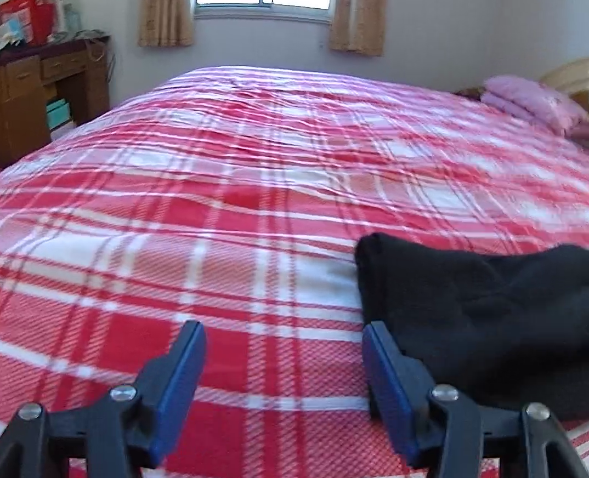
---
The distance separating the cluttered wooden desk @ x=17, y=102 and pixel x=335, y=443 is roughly 170.1 cm.
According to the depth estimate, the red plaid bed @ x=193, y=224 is 22.6 cm from the camera.
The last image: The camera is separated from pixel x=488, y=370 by 14.6 cm.
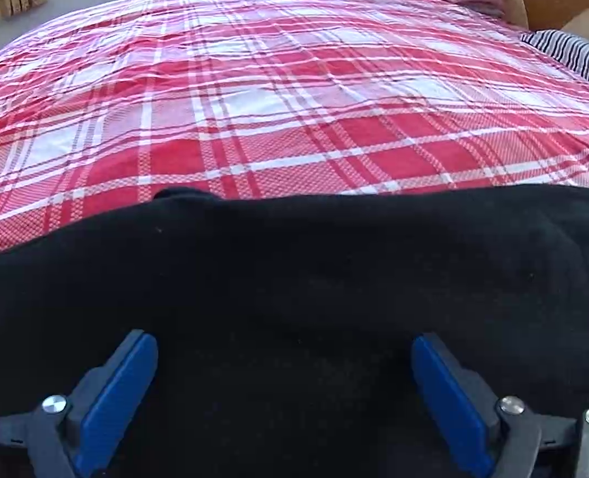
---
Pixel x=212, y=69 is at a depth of 28.1 cm.
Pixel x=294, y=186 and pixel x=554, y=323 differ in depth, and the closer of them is pixel x=554, y=323.
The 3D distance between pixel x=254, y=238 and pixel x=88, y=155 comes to 14.2 cm.
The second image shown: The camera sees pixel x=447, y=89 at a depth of 27.6 cm.
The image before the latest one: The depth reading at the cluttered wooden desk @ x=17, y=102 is 103.0 cm.
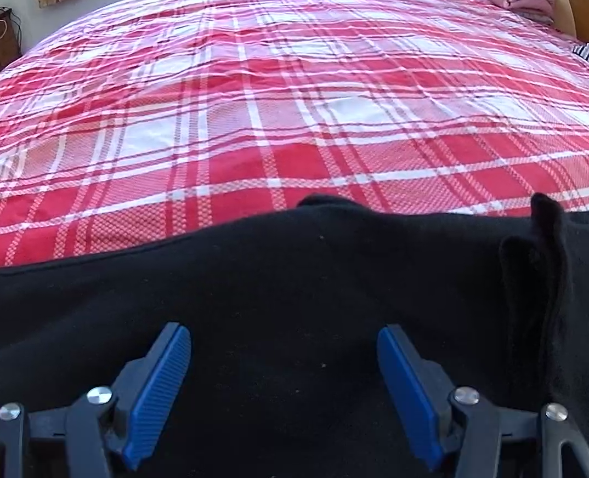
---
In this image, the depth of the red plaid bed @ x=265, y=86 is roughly 26.7 cm.
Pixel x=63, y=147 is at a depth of 22.0 cm.
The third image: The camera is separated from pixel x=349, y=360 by 11.4 cm.
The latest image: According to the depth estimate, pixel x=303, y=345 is 11.6 cm from the camera.
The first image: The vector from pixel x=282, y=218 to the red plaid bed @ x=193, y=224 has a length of 6.8 cm.
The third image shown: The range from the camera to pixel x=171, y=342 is 9.8 cm.
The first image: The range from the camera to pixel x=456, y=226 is 30.1 cm.
